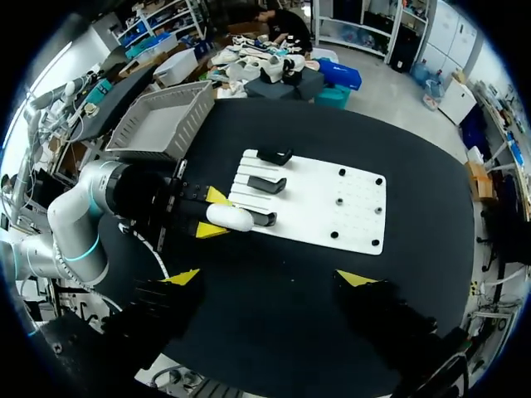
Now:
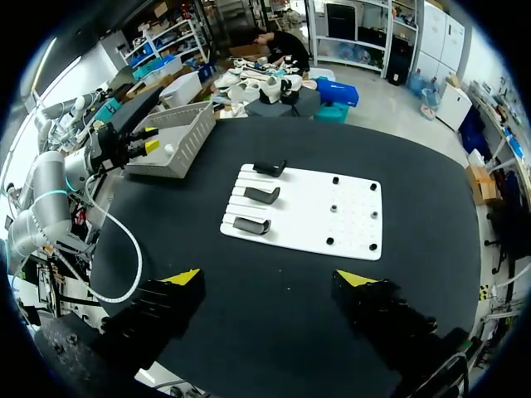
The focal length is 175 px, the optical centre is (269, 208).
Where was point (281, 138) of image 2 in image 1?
[286, 122]
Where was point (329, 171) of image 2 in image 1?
[336, 161]
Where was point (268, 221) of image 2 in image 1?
[273, 214]
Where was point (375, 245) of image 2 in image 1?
[377, 241]
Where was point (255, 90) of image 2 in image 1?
[256, 69]
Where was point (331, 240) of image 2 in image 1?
[335, 233]
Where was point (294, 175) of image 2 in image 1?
[300, 164]
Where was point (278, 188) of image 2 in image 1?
[284, 179]
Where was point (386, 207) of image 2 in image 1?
[389, 203]
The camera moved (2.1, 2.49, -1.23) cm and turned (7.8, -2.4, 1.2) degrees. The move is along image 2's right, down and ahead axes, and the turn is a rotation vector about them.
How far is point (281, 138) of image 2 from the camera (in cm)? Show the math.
Match in image 1: (286, 122)
Lens distortion: too large to triangulate
Depth by eye ~ 40.8 cm
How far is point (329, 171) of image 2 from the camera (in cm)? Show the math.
Match in image 1: (336, 161)
Lens distortion: too large to triangulate
Depth by eye ~ 34.5 cm
